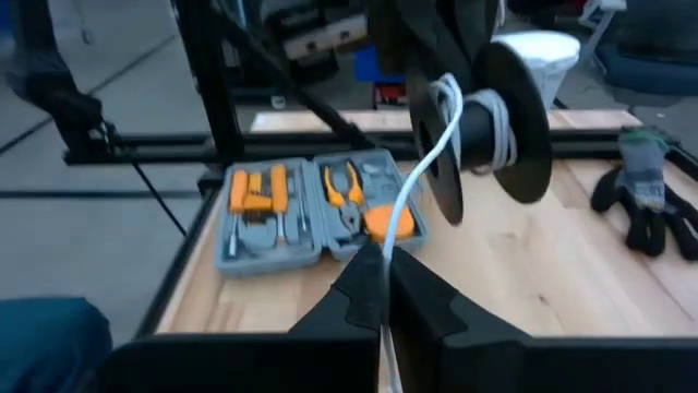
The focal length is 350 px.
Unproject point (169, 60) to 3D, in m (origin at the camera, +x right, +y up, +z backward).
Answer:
(-1.610, 1.225, -3.116)

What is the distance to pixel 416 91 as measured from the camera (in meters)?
0.170

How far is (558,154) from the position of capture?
0.569m

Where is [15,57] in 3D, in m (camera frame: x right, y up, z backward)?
(-0.462, 0.195, -0.484)

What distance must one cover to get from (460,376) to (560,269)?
0.417 metres

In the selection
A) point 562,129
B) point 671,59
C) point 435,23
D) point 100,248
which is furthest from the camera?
point 671,59

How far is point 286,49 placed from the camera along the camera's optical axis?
0.204m

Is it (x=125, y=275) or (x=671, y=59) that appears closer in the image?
(x=125, y=275)

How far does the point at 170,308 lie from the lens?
0.367 metres

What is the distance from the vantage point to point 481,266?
15.93 inches

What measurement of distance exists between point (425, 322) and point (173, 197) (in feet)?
6.008

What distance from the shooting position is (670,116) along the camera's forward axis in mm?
2265

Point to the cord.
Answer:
[400, 204]

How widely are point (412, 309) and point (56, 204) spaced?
2.100 m

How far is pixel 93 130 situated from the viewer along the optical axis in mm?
566

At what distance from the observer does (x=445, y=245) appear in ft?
1.414

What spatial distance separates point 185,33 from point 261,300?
349mm

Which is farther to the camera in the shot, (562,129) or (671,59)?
(671,59)

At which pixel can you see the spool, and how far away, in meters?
(491, 114), 0.135 meters
